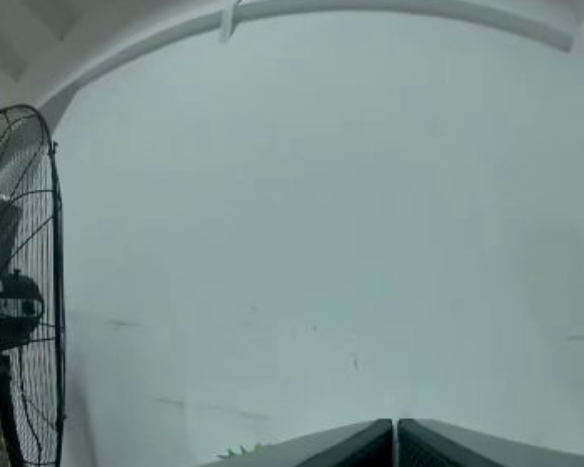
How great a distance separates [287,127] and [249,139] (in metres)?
0.09

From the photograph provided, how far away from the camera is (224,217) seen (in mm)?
546

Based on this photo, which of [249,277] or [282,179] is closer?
[249,277]

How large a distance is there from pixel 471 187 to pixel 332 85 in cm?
40.6

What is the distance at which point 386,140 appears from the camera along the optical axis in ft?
1.65

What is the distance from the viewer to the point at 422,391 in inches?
12.50

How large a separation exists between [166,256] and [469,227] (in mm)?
618

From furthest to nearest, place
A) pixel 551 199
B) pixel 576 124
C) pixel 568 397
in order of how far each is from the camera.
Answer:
1. pixel 576 124
2. pixel 551 199
3. pixel 568 397

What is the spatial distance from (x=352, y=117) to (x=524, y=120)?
0.42 meters

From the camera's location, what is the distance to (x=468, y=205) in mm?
406

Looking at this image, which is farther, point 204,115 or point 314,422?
point 204,115

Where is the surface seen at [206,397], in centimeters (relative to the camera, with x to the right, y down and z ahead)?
(-18.3, 29.3, 43.1)

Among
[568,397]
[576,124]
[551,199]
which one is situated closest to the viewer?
[568,397]

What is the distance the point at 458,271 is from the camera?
370 mm

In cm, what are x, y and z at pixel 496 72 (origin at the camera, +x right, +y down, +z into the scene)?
(49.3, -48.7, 51.3)

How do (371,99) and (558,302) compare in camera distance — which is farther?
(371,99)

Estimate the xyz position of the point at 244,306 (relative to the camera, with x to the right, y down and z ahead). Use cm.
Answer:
(-9.1, 12.8, 46.7)

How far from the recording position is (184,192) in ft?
1.99

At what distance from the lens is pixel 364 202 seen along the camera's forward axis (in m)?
0.47

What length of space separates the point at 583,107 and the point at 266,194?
2.961ft

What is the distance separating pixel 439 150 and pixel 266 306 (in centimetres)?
45.9

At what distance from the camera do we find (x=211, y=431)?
0.41 metres

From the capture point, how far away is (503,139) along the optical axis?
0.43m
